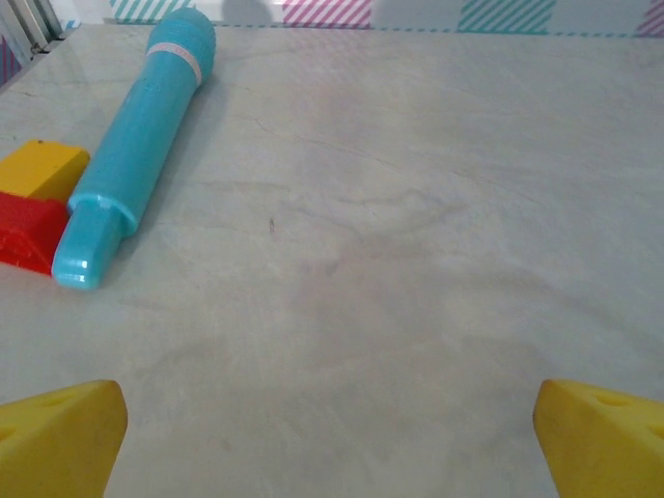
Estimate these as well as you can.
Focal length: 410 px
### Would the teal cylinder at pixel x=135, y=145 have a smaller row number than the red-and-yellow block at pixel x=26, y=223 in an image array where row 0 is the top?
Yes.

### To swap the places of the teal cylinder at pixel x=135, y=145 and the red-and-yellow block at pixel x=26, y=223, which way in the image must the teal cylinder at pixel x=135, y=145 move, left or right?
Left.

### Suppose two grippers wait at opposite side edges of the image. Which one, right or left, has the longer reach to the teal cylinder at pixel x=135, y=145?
Right.

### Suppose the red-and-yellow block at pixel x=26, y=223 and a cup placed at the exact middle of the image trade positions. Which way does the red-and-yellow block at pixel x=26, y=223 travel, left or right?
Right.

